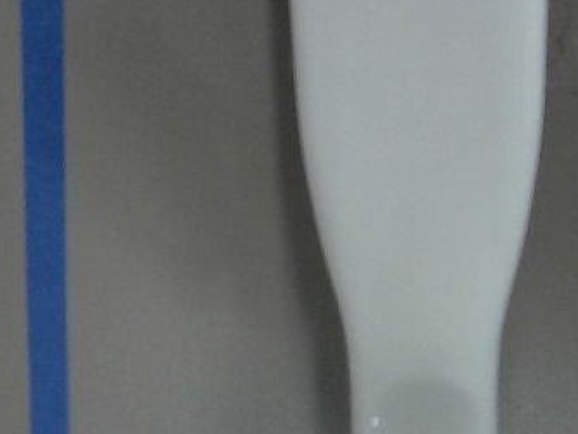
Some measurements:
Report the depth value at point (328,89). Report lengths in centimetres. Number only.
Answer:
14.3
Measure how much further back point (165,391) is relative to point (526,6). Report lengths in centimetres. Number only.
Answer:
7.2
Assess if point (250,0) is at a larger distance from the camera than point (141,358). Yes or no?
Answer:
no
